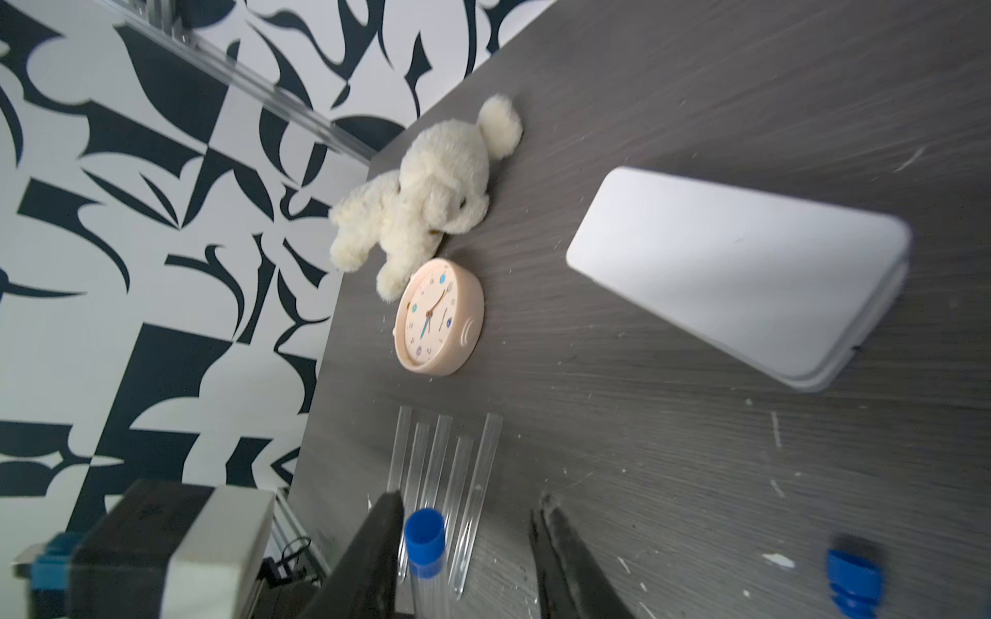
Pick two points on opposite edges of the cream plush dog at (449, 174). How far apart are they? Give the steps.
True size ≈ 27.6 cm
Opposite edges: (346, 271), (516, 113)
Apparent size = sqrt((516 - 346)^2 + (271 - 113)^2) = 232 px
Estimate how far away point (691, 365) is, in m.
0.22
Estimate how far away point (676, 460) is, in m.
0.21
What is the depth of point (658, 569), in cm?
20.6
